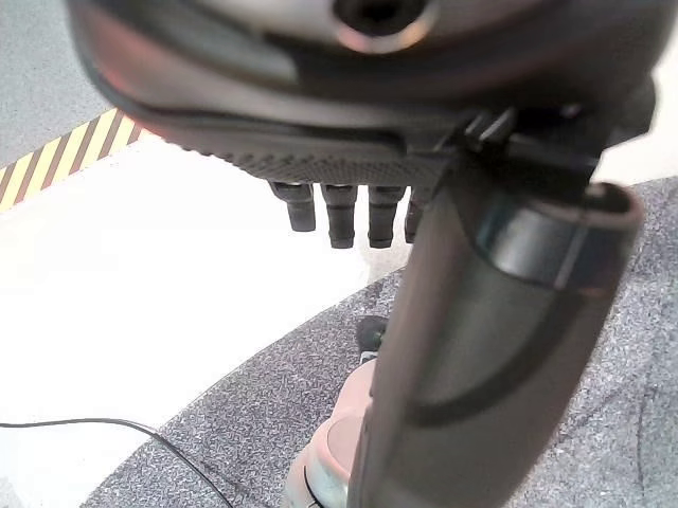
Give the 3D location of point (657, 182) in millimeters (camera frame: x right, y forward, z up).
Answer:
(479, 503, 128)

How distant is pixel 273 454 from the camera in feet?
1.663

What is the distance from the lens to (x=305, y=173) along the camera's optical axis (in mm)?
83

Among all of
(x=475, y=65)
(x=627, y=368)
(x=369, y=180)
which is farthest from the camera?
(x=627, y=368)

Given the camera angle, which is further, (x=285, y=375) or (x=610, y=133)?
(x=285, y=375)

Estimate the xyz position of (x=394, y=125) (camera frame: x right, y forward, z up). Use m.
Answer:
(0.008, 0.066, 0.028)

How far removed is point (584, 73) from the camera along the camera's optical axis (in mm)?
65

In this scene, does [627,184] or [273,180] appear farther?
[627,184]

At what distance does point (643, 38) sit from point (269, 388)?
0.552 m

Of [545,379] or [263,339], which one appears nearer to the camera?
[545,379]

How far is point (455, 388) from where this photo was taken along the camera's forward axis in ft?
0.315

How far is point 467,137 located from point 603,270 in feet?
0.130

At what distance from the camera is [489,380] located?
8.5cm

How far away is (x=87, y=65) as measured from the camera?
7.4 cm

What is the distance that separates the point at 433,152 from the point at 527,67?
0.023 meters

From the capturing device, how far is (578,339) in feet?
0.244

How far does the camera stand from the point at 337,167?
3.08 inches

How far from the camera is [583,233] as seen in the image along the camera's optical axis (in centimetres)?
6.5

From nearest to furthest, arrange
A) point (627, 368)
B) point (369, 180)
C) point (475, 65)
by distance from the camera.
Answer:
point (475, 65), point (369, 180), point (627, 368)

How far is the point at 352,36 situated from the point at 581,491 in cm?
64.8

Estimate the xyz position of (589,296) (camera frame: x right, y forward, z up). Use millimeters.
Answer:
(50, 68, -7)

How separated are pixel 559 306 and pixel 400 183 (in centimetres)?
4.6
